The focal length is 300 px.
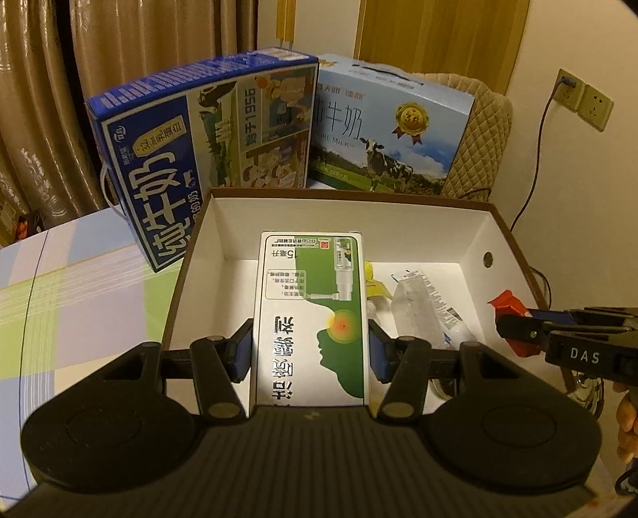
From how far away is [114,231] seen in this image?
40.3cm

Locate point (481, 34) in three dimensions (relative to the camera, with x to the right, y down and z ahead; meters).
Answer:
(0.392, -0.505, 0.458)

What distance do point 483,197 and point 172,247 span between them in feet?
2.688

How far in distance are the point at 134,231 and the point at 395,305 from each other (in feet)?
1.043

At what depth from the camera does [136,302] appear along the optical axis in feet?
1.077

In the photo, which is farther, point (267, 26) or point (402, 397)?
point (267, 26)

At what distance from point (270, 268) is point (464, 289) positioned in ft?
1.089

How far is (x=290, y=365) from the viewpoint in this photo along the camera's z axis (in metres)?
0.125

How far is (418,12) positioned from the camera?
397 mm

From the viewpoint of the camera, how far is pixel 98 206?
1.186m

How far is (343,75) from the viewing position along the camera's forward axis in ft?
1.183

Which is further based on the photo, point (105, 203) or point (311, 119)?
point (105, 203)

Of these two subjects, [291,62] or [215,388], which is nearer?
[215,388]

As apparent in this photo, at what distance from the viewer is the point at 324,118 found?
1.390ft

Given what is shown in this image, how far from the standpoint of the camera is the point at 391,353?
0.361ft

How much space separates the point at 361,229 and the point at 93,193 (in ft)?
4.538

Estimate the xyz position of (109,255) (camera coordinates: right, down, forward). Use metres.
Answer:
(-0.301, 0.004, 0.371)

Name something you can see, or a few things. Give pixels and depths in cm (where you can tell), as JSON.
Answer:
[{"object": "dark blue milk case", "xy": [199, 159], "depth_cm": 30.8}, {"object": "open box", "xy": [514, 255], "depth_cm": 27.9}, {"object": "checked tablecloth", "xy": [80, 287], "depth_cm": 32.7}, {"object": "green-and-white carton", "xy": [311, 319], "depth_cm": 13.5}, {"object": "clear plastic pouch", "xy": [419, 303]}, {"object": "light blue milk case", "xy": [391, 128], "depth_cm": 37.8}]
